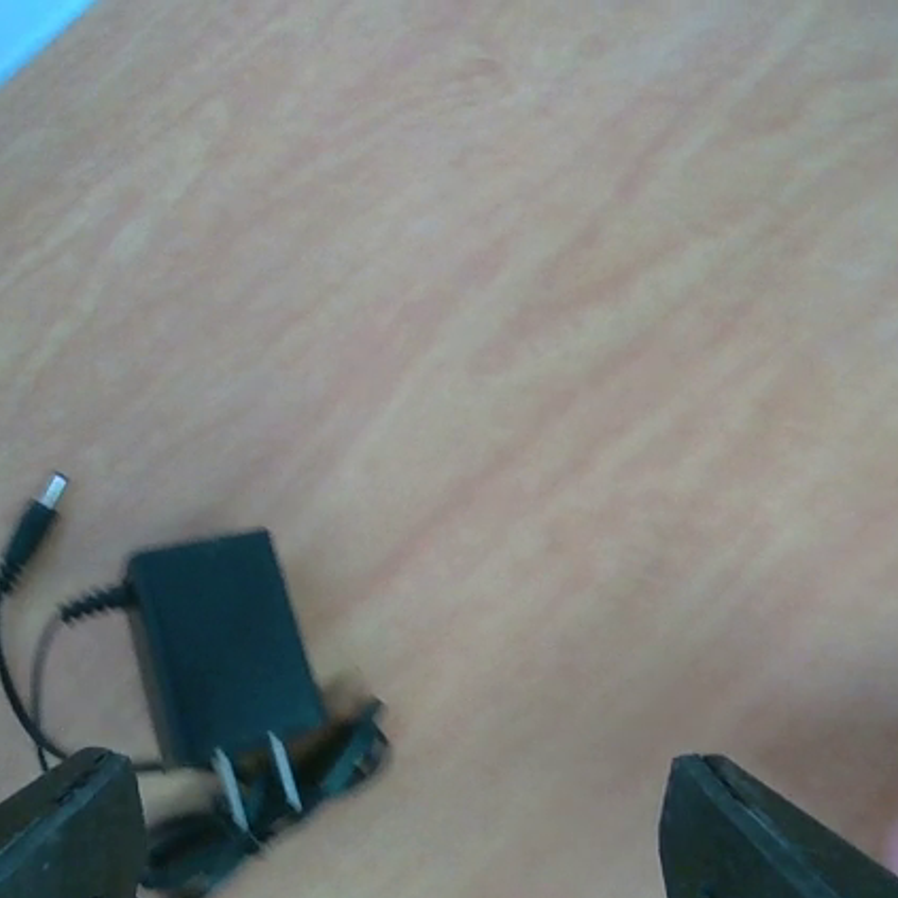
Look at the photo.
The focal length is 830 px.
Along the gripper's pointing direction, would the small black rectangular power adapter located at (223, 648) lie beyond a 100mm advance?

nope

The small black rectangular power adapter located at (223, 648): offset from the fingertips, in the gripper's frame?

left: 41mm / down: 39mm / forward: 82mm

